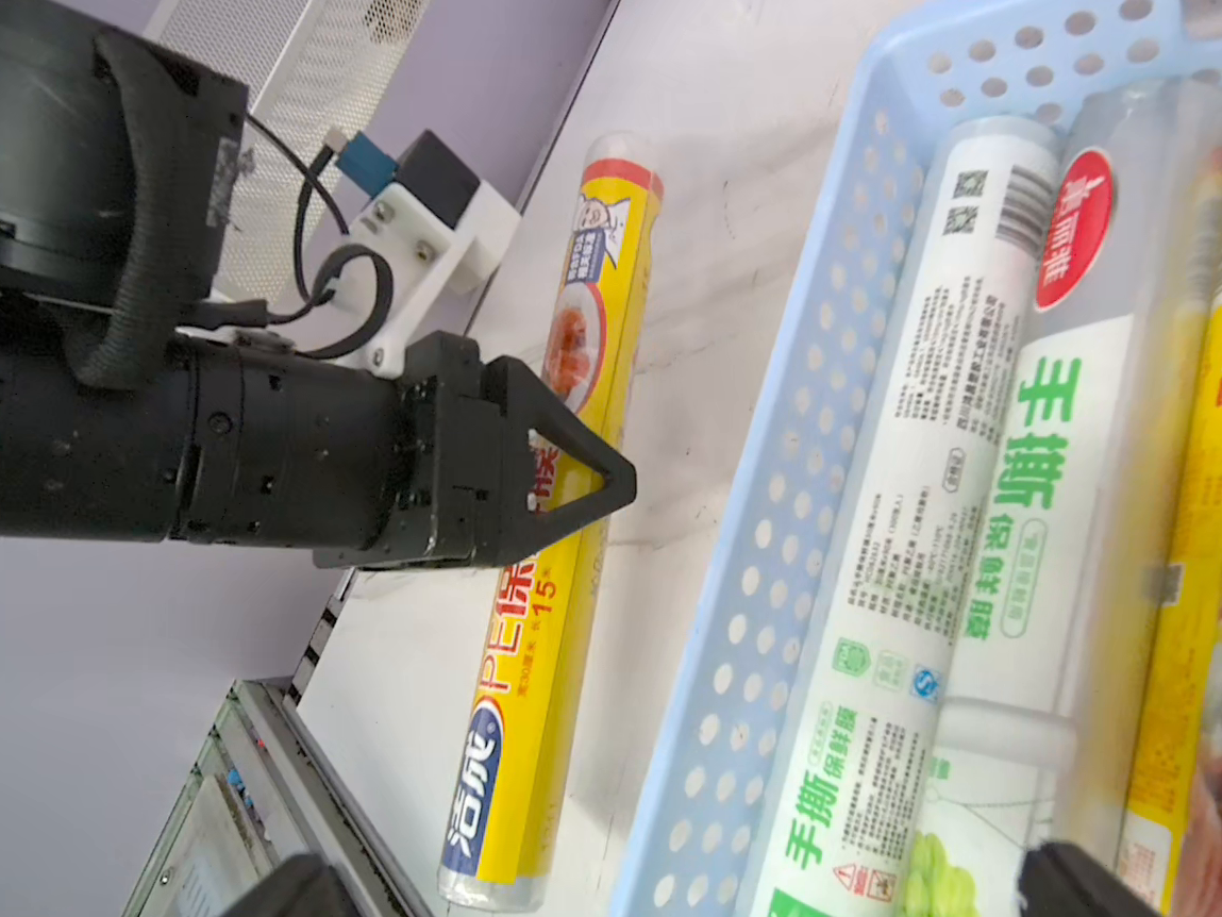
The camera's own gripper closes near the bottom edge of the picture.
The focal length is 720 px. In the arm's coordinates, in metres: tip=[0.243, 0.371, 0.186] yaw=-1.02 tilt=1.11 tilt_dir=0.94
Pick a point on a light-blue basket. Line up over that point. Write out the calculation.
Light-blue basket: pixel (1143, 7)
Where the gripper would land: (974, 902)
Error right in the image ~ 0.101 m
Error up in the image ~ 0.217 m
Image right, in the arm's axes = (cos(yaw), sin(yaw)) = (cos(-1.02), sin(-1.02)) = (0.523, -0.852)
Image up, in the arm's axes = (-sin(yaw), cos(yaw)) = (0.852, 0.523)
Move = error right * image right + error up * image up = 0.101 * (0.523, -0.852) + 0.217 * (0.852, 0.523) = (0.238, 0.027) m
New position = tip + move = (0.243, 0.371) + (0.238, 0.027) = (0.481, 0.398) m
Length of the move = sqrt(0.238**2 + 0.027**2) = 0.240 m
Lined up before the move (within 0.02 m)? 0.240 >= 0.02, so no
